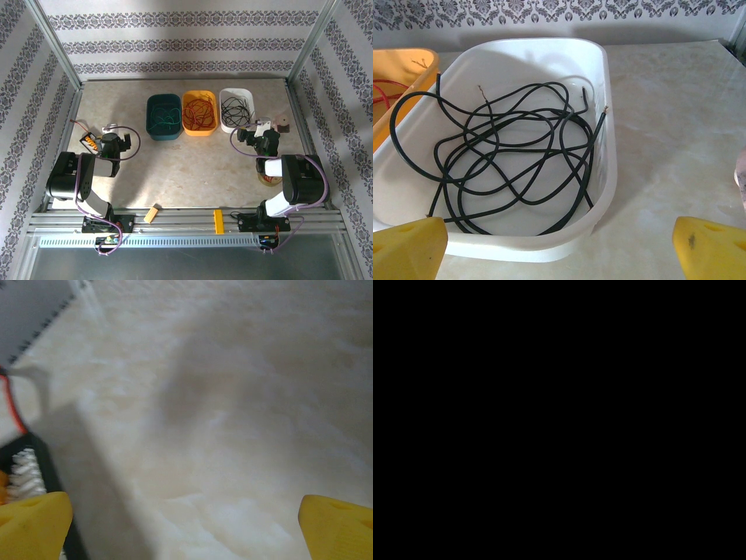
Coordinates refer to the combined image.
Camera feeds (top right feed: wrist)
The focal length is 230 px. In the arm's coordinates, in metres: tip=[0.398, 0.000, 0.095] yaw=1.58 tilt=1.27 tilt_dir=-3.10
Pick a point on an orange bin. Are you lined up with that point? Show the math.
Orange bin: at (396, 61)
Spot straight below the gripper: (564, 249)
Error right in the picture ≈ -0.207 m
Error up in the picture ≈ 0.233 m
Picture right, in the arm's axes = (cos(yaw), sin(yaw)) = (cos(1.58), sin(1.58)) = (-0.009, 1.000)
Picture up, in the arm's axes = (-sin(yaw), cos(yaw)) = (-1.000, -0.009)
Move = error right × picture right + error up × picture up = -0.207 × (-0.009, 1.000) + 0.233 × (-1.000, -0.009) = (-0.231, -0.209) m
Target = tip + move = (0.398, 0.000) + (-0.231, -0.209) = (0.167, -0.209) m
Distance to move = √((-0.231)² + (-0.209)²) = 0.312 m
Lined up (within 0.02 m)? 0.312 ≥ 0.02, so no
